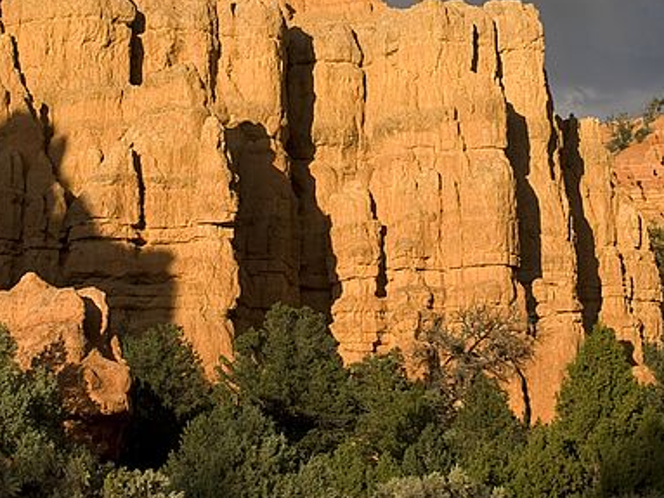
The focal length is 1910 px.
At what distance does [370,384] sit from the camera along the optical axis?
6114 centimetres

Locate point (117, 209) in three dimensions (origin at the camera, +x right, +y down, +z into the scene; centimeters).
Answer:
(-725, -135, 6460)

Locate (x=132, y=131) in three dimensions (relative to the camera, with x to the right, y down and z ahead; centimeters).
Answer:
(-693, -410, 6637)

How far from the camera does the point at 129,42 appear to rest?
6964 cm

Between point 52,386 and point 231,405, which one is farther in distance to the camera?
point 231,405

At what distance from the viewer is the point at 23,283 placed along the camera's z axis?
52233 millimetres

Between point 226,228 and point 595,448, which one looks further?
point 226,228

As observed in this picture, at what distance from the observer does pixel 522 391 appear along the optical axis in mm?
70149

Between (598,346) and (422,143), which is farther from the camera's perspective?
(422,143)

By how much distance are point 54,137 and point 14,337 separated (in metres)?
19.2

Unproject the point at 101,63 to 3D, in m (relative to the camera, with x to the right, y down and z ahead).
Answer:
(-8.26, -6.64, 68.28)

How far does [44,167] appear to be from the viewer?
6497 cm

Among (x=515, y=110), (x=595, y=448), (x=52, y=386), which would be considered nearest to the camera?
(x=52, y=386)

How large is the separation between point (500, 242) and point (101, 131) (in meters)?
15.7

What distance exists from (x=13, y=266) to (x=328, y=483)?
62.3ft

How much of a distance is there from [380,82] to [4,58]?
15.9m

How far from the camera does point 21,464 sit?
40.3m

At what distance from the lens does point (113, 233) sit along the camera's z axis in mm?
64268

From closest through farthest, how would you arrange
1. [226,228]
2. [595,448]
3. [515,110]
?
[595,448] → [226,228] → [515,110]

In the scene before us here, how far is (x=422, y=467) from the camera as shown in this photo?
54.4 metres

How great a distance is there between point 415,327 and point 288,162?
27.7 ft

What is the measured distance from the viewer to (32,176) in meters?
64.7

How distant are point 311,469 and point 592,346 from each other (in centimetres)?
1131
